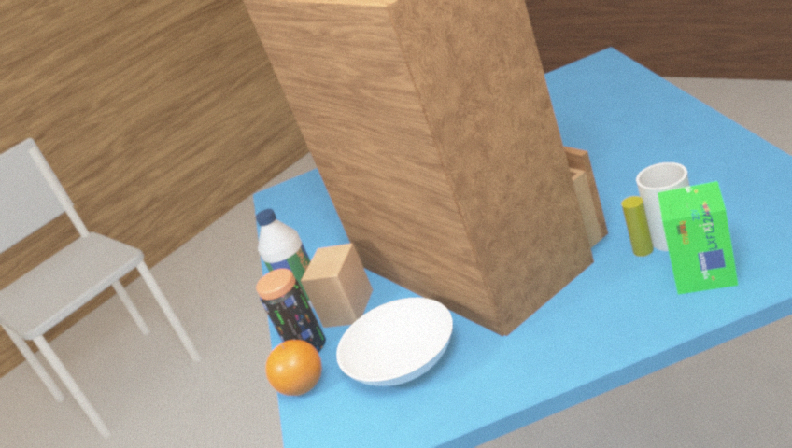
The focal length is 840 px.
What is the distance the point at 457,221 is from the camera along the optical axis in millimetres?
1054

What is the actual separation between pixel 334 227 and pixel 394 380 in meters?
0.53

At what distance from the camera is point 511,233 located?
1094mm

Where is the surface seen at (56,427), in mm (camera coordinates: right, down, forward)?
(-1160, 694, 2860)

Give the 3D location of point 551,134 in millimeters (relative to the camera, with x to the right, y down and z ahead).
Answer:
(203, -117, 1094)

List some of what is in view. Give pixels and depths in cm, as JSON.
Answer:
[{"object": "box", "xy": [698, 238], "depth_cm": 103.7}, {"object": "bowl", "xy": [395, 342], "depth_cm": 119.9}]

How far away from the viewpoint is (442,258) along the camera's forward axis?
1147 millimetres

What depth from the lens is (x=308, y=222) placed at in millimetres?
1609

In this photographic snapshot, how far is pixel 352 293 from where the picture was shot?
126.7 centimetres

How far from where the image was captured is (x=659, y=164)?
1.17 m

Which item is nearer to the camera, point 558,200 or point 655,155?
point 558,200

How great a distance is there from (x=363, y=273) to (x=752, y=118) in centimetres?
221.2

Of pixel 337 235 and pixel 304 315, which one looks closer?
pixel 304 315

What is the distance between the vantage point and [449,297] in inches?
47.24

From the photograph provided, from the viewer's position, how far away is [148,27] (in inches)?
136.02

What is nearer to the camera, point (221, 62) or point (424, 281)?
point (424, 281)

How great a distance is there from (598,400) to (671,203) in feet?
3.92

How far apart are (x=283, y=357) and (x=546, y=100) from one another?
0.49 meters
